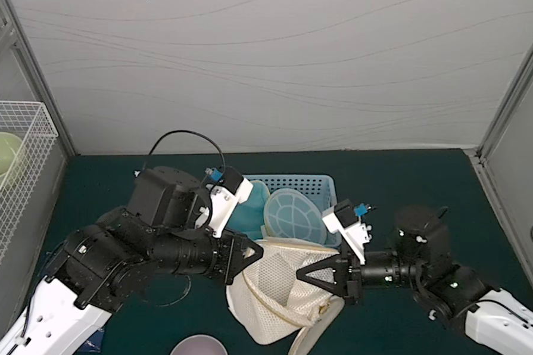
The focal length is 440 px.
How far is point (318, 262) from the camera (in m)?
0.679
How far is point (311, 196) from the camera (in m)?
1.111
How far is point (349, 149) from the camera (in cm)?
127.2
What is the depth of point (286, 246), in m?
0.654
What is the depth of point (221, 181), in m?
0.561
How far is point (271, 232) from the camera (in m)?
0.980
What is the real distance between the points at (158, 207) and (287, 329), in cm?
32.8
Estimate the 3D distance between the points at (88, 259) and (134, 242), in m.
0.055
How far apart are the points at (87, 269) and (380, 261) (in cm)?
41.4
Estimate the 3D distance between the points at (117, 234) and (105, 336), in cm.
49.8
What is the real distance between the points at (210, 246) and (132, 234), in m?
0.110
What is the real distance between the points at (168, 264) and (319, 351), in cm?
44.5
